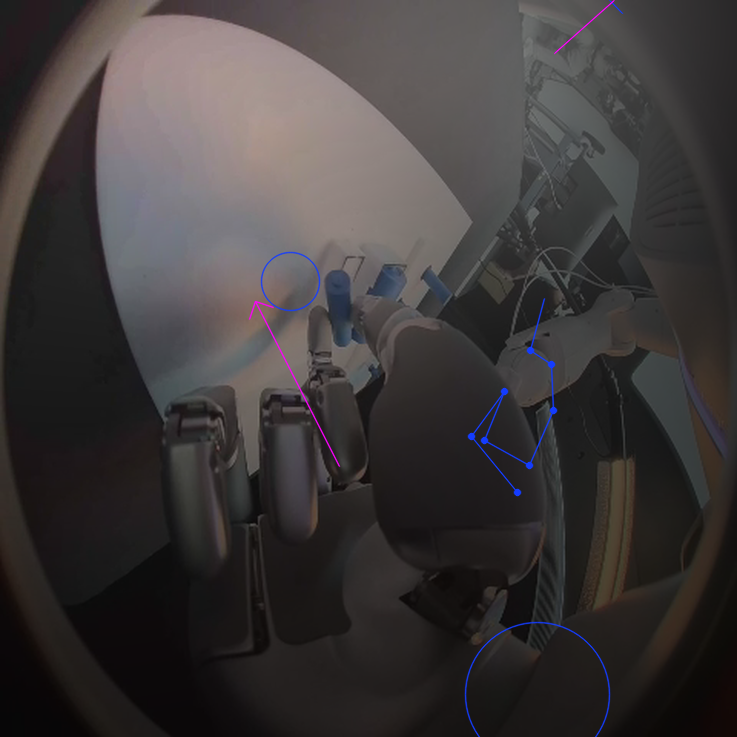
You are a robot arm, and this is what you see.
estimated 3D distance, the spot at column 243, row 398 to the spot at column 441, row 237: 25.5 cm.
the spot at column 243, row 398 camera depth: 15.0 cm.
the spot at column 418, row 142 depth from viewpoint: 10.0 cm.
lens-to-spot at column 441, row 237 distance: 22.6 cm.
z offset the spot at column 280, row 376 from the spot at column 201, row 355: 8.0 cm.
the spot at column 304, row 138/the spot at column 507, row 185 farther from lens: The spot at column 507, row 185.
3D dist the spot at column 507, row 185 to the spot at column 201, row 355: 50.0 cm.
